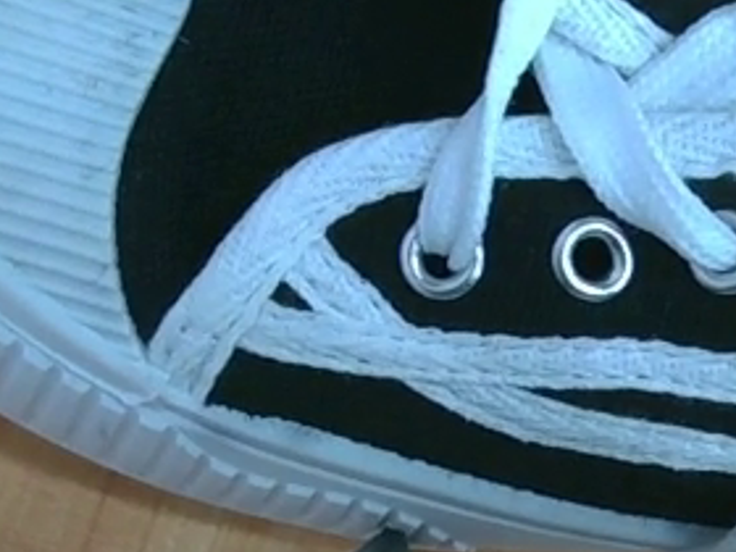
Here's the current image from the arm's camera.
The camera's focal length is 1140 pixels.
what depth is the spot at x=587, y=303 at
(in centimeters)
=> Approximately 11.9 centimeters.
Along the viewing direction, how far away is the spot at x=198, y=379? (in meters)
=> Approximately 0.124 meters.
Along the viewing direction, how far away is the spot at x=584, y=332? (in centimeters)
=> Approximately 12.0 centimeters.
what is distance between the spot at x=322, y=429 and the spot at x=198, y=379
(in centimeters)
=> Approximately 1.4 centimeters.
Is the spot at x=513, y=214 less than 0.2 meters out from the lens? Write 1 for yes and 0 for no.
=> 1
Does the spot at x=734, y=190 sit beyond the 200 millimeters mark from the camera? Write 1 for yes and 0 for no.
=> 0
